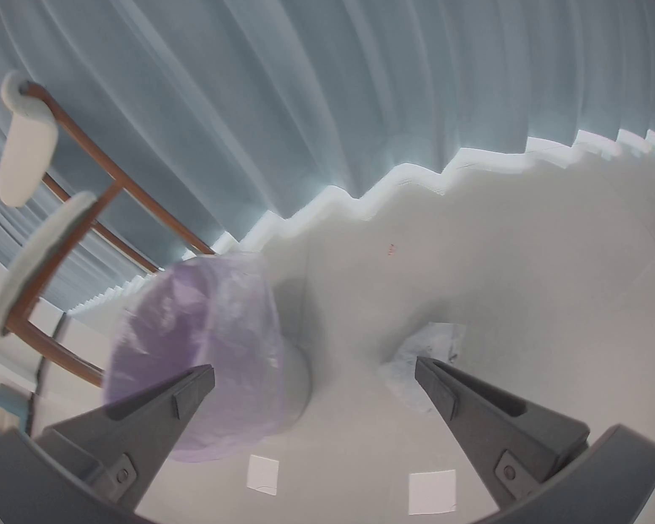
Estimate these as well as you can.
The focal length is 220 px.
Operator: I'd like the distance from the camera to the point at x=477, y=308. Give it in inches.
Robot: 12.3in
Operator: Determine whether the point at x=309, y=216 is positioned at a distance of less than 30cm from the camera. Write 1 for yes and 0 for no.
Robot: 0
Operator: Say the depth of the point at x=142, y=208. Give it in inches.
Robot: 23.9in
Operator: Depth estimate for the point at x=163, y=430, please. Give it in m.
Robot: 0.049m
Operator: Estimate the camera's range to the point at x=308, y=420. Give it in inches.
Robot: 12.1in
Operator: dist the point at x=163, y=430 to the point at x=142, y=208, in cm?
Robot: 85.6cm
